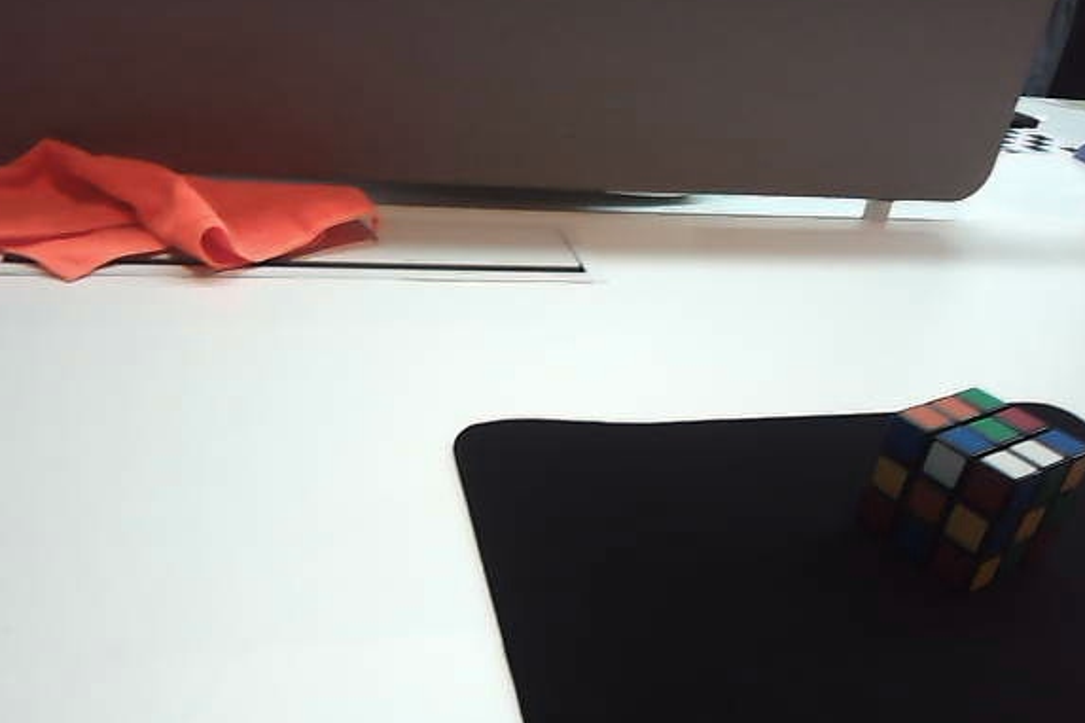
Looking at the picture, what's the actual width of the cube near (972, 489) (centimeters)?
approximately 8.3cm

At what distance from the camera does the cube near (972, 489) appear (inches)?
approximately 13.3in

